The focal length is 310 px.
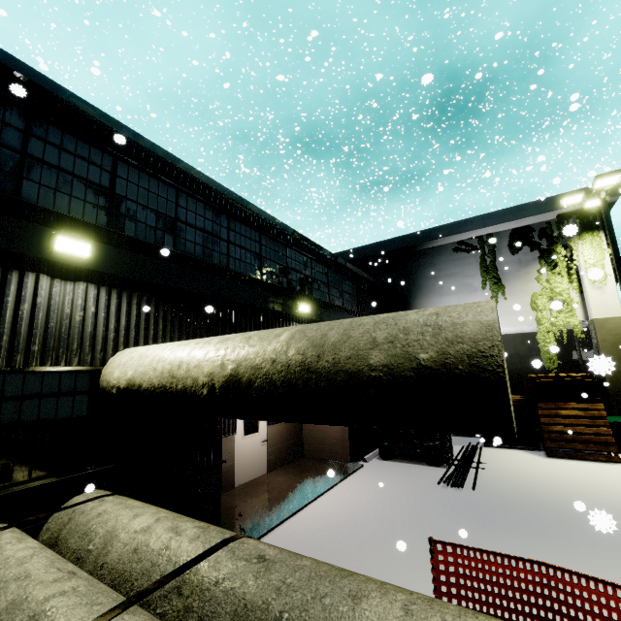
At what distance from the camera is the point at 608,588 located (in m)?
4.64

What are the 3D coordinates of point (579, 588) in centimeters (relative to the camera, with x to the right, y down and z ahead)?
(276, 285, 318)

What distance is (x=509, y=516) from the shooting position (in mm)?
6934

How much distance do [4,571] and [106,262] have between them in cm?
395

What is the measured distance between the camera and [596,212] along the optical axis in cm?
1370

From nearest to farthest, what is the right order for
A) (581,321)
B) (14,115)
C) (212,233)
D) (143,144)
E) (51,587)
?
(51,587) < (14,115) < (143,144) < (212,233) < (581,321)

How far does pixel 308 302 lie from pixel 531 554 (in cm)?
765

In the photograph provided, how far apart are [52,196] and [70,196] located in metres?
0.24

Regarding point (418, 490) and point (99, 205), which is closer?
point (99, 205)

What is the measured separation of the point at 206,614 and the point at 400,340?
251 centimetres

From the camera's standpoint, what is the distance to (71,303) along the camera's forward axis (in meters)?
4.58

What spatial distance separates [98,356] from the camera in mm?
4789

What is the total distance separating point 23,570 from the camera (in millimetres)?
2541

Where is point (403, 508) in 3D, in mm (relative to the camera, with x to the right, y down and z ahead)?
(2249, 4815, 7535)

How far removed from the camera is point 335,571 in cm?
238

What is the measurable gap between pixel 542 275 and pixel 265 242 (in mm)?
13719

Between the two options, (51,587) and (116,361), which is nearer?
(51,587)

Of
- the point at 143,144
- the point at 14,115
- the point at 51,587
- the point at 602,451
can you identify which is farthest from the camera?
the point at 602,451

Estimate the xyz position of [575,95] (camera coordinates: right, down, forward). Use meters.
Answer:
(5.50, -4.45, 6.43)

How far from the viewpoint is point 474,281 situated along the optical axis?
16359mm

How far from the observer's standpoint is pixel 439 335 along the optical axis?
231 centimetres

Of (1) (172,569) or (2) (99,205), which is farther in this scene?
(2) (99,205)

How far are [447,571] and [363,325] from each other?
339 cm
